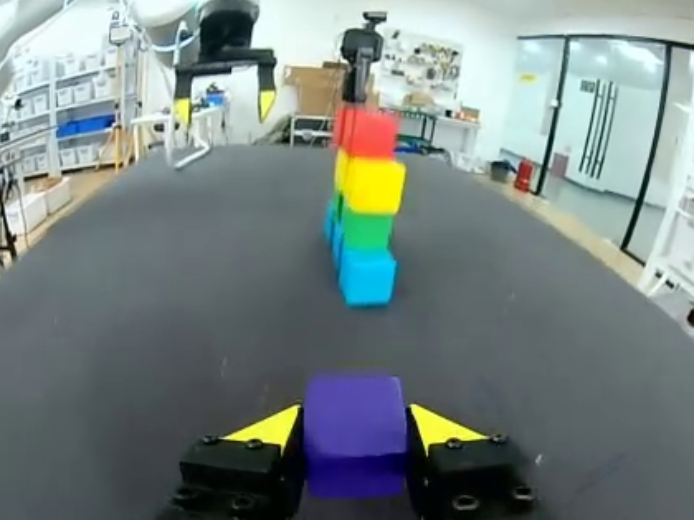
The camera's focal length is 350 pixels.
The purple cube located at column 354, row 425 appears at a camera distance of 10 centimetres.
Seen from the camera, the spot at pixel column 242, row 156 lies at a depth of 63 centimetres.
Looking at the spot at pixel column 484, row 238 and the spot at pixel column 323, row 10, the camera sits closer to the spot at pixel column 484, row 238.
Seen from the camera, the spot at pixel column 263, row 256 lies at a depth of 28 centimetres.
